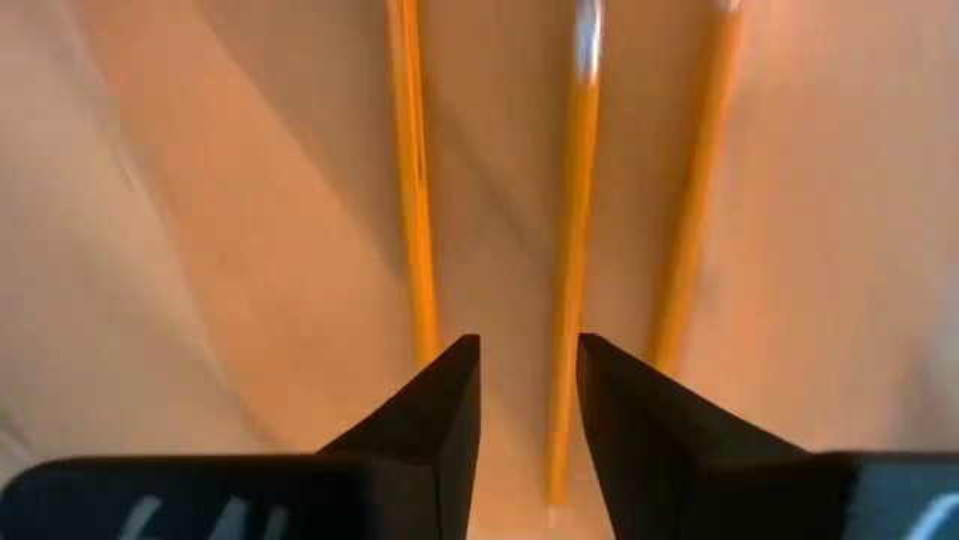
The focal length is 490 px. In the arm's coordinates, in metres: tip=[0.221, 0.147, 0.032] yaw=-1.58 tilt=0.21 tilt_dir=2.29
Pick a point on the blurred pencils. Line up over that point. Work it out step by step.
Blurred pencils: at (574, 195)
Where the gripper would land: (541, 272)
Offset right in the image ~ 0.007 m
Offset up in the image ~ 0.025 m
Image right, in the arm's axes = (cos(yaw), sin(yaw)) = (cos(-1.58), sin(-1.58)) = (-0.009, -1.000)
Image up, in the arm's axes = (-sin(yaw), cos(yaw)) = (1.000, -0.009)
Move = offset right * image right + offset up * image up = 0.007 * (-0.009, -1.000) + 0.025 * (1.000, -0.009) = (0.025, -0.007) m
New position = tip + move = (0.221, 0.147) + (0.025, -0.007) = (0.246, 0.140) m
Length of the move = sqrt(0.025**2 + (-0.007)**2) = 0.026 m
Lined up before the move (within 0.02 m)? 0.026 >= 0.02, so no
